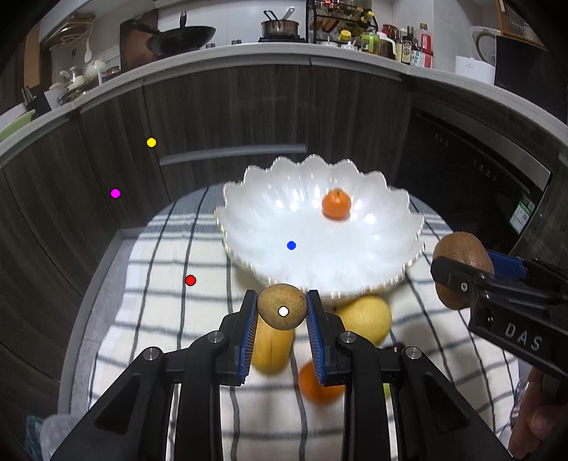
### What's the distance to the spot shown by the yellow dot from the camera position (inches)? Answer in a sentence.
That's 26.2 in.

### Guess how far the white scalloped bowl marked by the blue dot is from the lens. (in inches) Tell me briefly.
12.1 in or so.

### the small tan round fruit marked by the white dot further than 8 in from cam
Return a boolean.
False

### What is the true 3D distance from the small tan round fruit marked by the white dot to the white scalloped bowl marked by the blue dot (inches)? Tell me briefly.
Close to 8.1 in.

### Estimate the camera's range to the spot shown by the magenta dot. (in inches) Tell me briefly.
31.0 in.

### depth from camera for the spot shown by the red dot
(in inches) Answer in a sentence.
The depth is 10.5 in.

